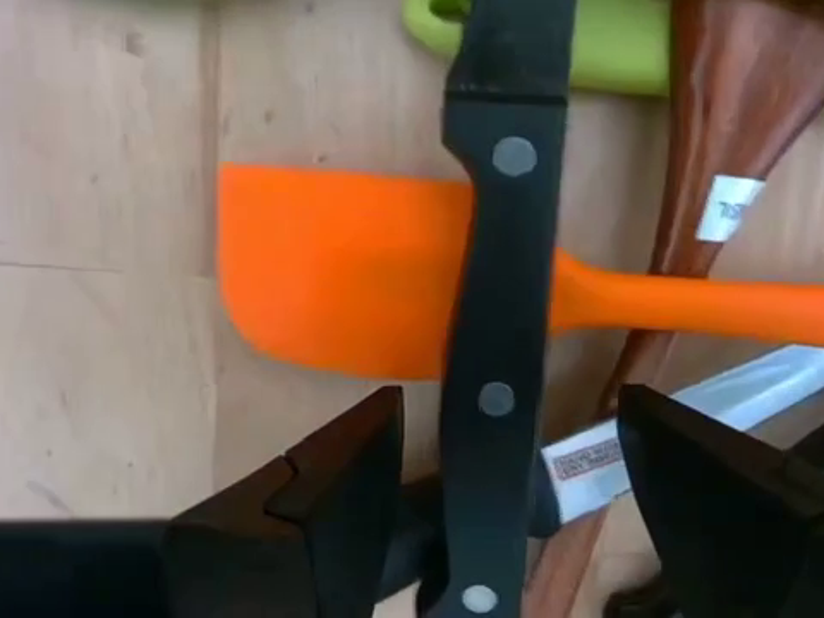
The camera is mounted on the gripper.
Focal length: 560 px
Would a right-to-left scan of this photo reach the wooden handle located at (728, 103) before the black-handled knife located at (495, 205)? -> yes
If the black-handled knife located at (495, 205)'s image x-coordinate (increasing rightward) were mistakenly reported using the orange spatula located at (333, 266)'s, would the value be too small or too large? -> too small
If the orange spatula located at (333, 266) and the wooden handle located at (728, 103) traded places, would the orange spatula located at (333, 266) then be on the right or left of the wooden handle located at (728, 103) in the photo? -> right
